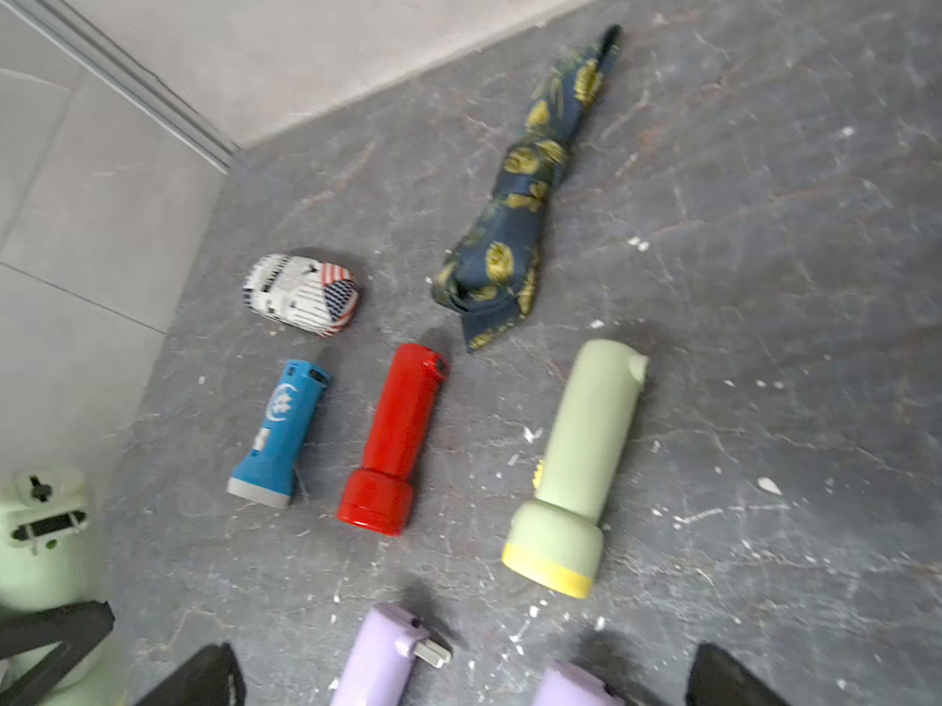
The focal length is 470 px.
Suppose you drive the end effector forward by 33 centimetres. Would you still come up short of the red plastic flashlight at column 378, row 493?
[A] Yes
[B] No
[B] No
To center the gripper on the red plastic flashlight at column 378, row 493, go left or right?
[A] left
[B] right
[A] left
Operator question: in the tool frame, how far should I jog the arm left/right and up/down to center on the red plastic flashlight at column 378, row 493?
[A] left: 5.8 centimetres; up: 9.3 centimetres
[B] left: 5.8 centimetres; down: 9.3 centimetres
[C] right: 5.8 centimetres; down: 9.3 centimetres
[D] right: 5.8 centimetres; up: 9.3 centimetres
[B] left: 5.8 centimetres; down: 9.3 centimetres
